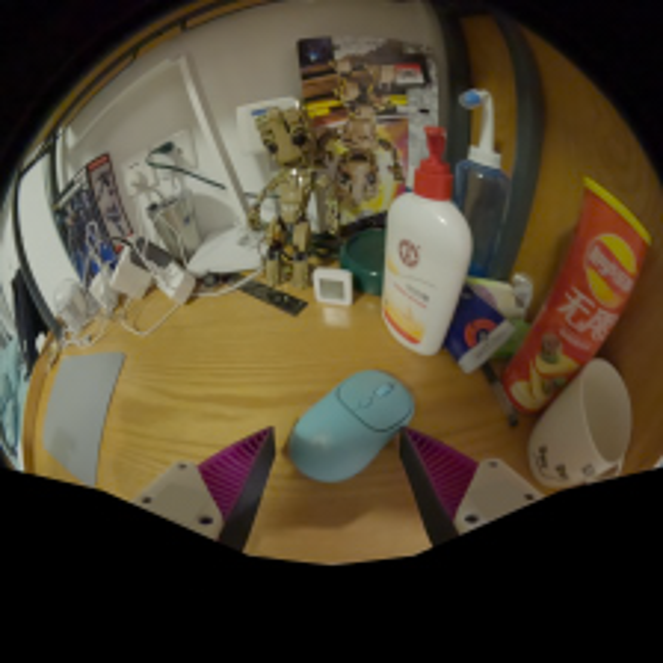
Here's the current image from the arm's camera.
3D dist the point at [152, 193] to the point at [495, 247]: 59.1 cm
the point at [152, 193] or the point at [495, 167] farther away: the point at [152, 193]
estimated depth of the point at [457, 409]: 20.6 cm
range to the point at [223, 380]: 24.9 cm
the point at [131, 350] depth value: 28.7 cm
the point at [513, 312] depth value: 25.7 cm
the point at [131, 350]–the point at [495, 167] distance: 52.4 cm
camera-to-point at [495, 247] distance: 27.0 cm
